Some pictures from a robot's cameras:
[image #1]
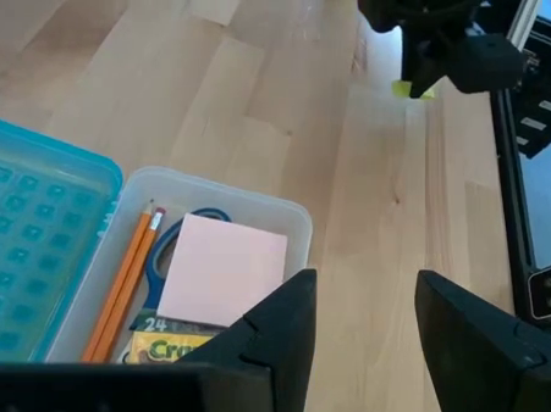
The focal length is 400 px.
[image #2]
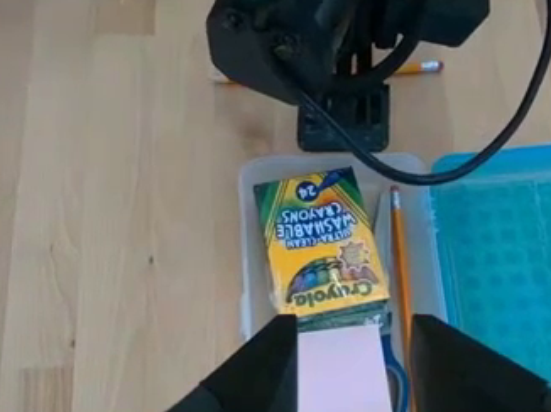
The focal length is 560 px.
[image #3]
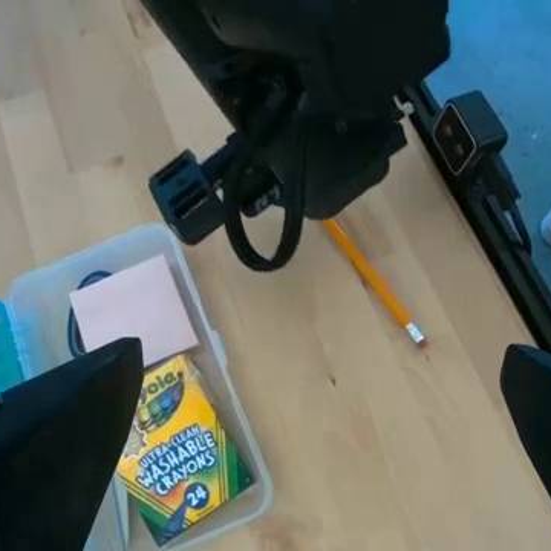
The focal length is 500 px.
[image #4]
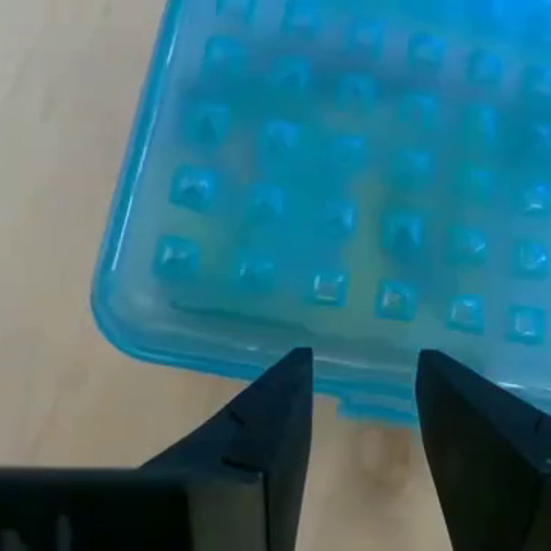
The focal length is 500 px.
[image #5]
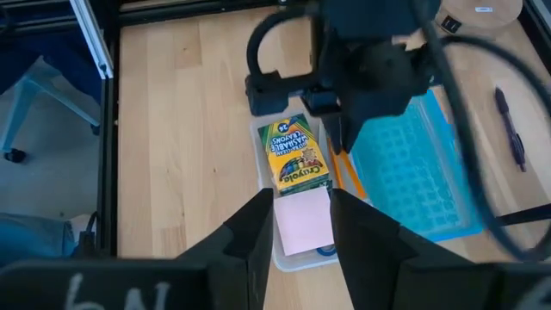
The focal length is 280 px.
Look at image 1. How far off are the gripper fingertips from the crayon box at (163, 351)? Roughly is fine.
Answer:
Roughly 16 centimeters
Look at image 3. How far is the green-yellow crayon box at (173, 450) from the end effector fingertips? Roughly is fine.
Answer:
Roughly 24 centimeters
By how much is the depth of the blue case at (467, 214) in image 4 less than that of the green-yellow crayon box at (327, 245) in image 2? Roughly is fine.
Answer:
22 centimeters
